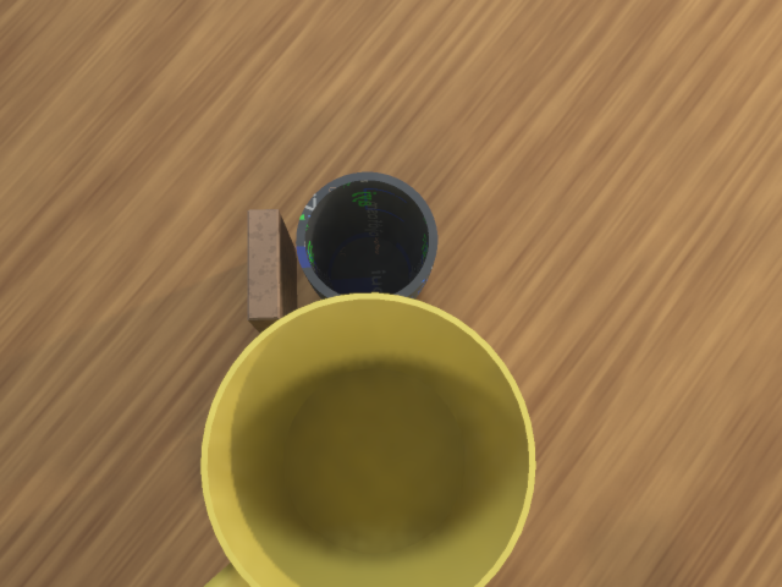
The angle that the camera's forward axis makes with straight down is 12 deg.
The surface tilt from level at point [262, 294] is 0 deg.
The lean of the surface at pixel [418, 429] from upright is 90 deg.
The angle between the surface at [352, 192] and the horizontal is 88 deg.
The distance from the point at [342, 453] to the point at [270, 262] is 97 millimeters.
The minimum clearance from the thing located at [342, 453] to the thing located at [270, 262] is 14 millimeters.
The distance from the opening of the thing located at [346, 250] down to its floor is 60 millimeters.
